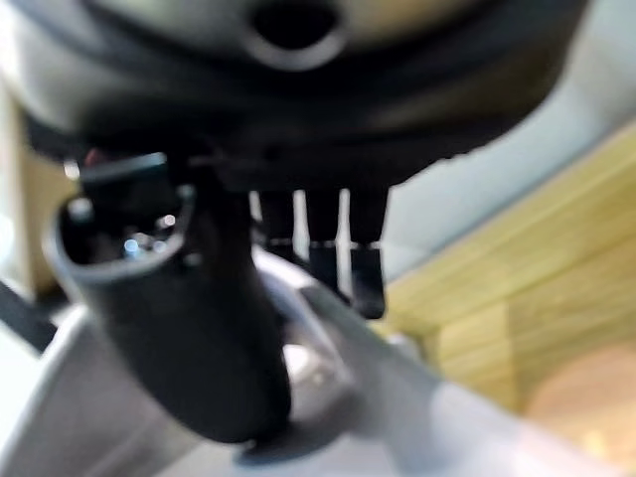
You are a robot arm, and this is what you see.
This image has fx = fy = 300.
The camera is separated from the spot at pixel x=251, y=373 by 7.3 centimeters.
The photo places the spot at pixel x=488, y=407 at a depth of 6.8 centimeters.
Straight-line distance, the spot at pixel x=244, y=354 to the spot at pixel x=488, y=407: 5.6 centimeters.
